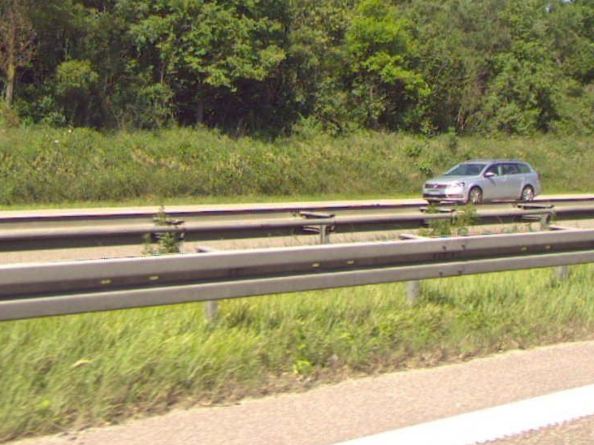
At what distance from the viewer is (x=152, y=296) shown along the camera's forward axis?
4817 millimetres

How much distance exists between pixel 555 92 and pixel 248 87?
24.5m

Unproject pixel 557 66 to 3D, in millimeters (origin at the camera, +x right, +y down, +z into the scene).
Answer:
(18160, -10889, 61516)

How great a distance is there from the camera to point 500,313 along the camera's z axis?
264 inches

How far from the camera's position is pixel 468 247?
6.92m

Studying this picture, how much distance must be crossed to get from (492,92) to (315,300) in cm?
5066

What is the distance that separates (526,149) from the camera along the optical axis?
48.4 meters

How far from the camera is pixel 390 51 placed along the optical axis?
4502 cm

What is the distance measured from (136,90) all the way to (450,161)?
16511mm

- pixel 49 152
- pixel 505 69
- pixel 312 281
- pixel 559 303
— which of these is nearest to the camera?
pixel 312 281

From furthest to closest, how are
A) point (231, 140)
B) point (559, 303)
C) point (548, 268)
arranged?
point (231, 140) > point (548, 268) > point (559, 303)

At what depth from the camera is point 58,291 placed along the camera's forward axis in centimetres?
453

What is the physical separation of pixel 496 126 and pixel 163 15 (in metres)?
24.0

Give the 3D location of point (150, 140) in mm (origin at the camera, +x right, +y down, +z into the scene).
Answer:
(-5952, -3174, 32066)

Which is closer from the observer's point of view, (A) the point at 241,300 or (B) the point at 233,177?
(A) the point at 241,300

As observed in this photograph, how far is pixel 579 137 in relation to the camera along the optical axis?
54.6 m

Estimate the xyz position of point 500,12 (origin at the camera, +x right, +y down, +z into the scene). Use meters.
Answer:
(13.17, -13.45, 55.63)

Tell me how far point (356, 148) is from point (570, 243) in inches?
1264

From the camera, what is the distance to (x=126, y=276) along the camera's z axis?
15.8 feet

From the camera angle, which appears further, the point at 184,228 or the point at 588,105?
the point at 588,105

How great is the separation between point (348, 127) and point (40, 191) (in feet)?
68.3

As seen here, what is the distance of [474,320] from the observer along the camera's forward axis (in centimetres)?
655

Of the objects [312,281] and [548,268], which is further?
[548,268]
